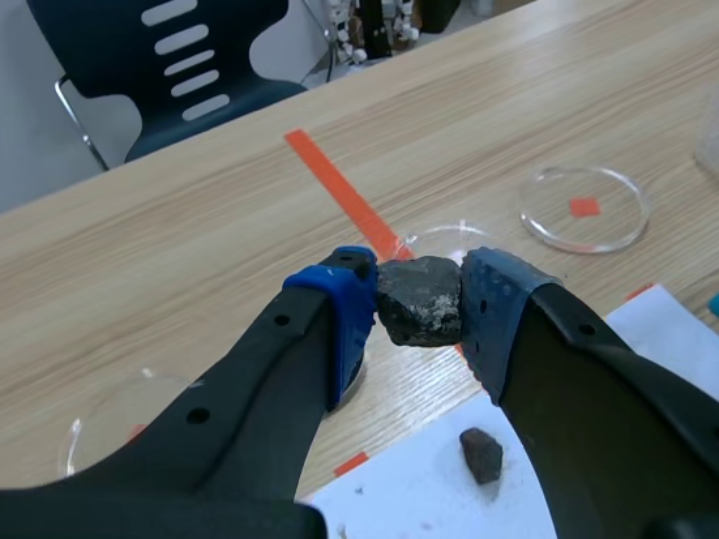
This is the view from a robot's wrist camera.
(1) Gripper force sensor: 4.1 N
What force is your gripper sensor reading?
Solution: 4.1 N
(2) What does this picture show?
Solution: Your gripper is pinching a dark grey, stone-like lump over a light wooden table with clear round dishes, orange-red tape and white paper on it.
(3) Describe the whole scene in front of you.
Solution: Your two dark gripper fingers, with blue material at their tips, hold a rough grey rock over a light wood-grain table. A smaller dark rock sits on white paper below, and clear round dishes and strips of orange-red tape are spread across the table. A dark chair with slots in its back stands beyond the table edge.
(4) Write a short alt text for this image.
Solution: A robotic gripper holds a dark grey rock above a wooden table.
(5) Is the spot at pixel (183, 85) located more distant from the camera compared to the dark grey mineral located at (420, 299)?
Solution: Yep.
